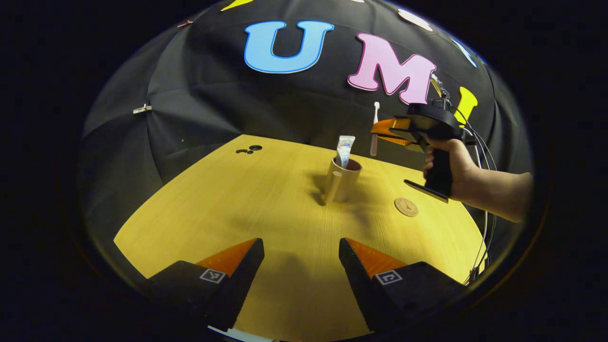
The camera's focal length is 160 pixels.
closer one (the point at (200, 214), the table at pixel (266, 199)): the point at (200, 214)
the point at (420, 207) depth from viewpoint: 383 mm
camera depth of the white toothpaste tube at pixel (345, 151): 331 mm
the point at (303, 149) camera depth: 600 mm
